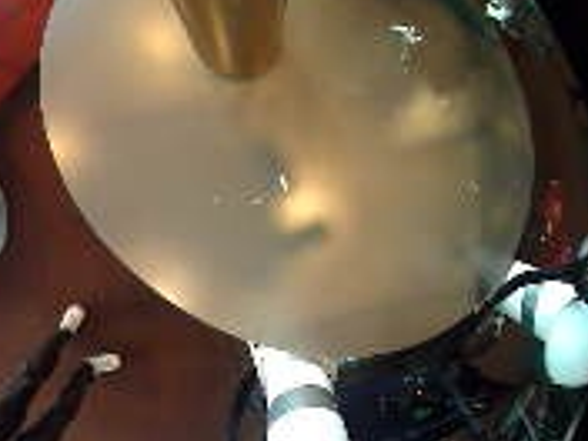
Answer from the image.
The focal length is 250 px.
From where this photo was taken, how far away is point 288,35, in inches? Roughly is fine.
Approx. 12 inches.
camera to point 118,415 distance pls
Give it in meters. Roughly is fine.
Approx. 1.03 meters.
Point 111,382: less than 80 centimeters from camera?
No.
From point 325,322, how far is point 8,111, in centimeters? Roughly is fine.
Approx. 190 centimeters.
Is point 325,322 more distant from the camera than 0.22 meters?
Yes.
